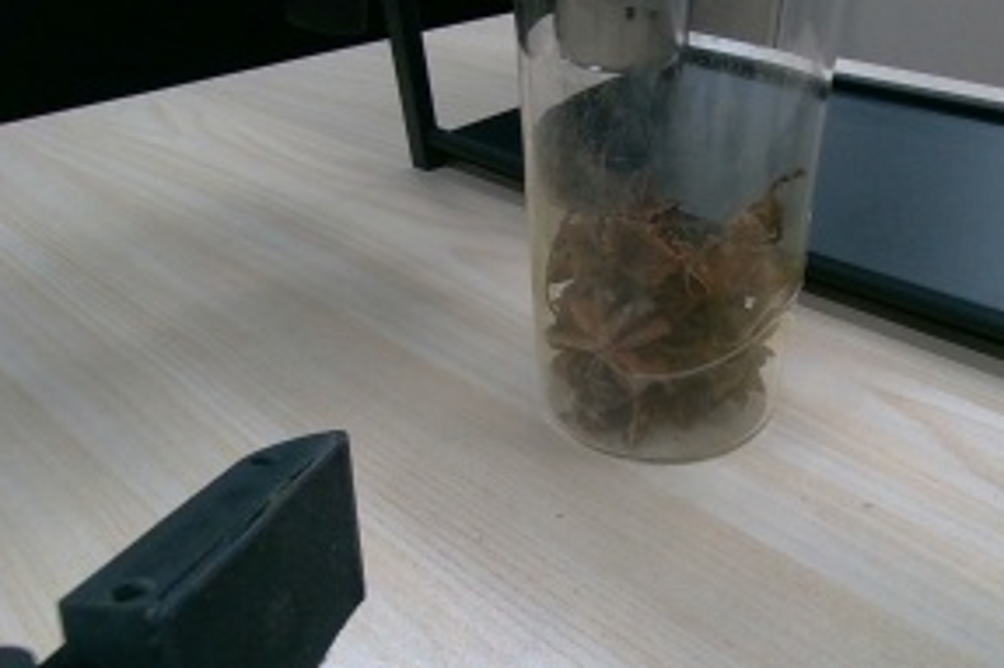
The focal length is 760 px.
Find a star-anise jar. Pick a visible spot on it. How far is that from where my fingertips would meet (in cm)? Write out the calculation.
Where the fingertips would meet: pixel (674, 457), depth ≈ 11.2 cm
Star-anise jar: pixel (673, 78), depth ≈ 14.3 cm
Forward = object depth - fingertip depth = 14.3 - 11.2 = 3.1 cm
Right of the fingertips ≈ 0.2 cm
Down from the fingertips ≈ -7.0 cm
Distance = √(forward² + right² + down²) = √(3.1² + 0.2² + (-7.0)²) = 7.7 cm
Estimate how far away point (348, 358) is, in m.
0.224
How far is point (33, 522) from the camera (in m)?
0.173
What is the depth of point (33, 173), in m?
0.333
